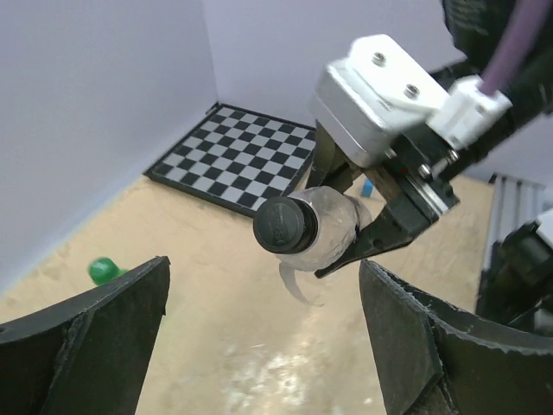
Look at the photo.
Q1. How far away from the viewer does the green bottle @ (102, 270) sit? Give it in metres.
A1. The depth is 0.405 metres.

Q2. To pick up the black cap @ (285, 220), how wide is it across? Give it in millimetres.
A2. 33 millimetres, roughly.

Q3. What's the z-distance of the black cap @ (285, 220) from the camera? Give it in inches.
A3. Close to 6.7 inches.

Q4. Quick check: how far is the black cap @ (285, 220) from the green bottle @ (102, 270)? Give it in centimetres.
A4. It's about 32.8 centimetres.

